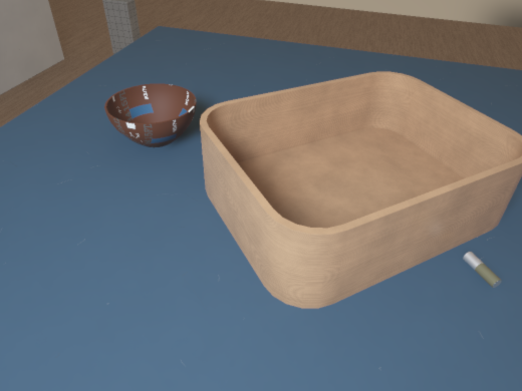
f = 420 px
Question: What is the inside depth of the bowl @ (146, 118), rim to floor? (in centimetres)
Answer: 6.9 cm.

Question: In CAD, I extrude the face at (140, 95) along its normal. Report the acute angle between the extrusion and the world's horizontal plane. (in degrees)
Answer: 17°.

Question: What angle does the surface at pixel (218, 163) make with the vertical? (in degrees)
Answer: 0°.

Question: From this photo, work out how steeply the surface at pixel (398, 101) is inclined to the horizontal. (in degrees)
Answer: 90°.

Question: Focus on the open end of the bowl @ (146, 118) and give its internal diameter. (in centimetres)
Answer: 14.4 cm.

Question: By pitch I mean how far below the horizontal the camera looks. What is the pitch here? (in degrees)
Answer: 40°.

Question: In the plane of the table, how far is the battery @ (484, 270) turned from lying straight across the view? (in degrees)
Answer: 68°.

